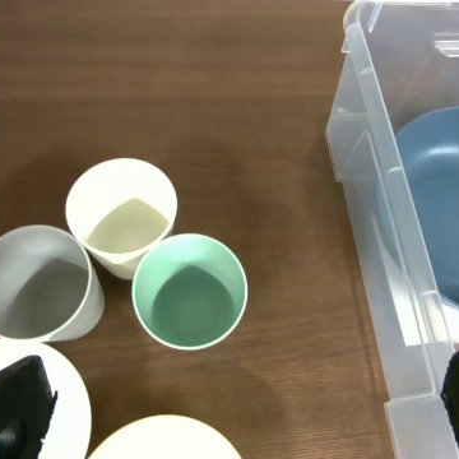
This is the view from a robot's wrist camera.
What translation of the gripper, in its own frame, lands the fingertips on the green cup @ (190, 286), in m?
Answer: left 0.052m, down 0.125m and forward 0.224m
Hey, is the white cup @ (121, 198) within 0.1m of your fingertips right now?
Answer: no
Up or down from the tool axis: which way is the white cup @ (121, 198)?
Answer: down
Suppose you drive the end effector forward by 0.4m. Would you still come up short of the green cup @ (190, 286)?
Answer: no
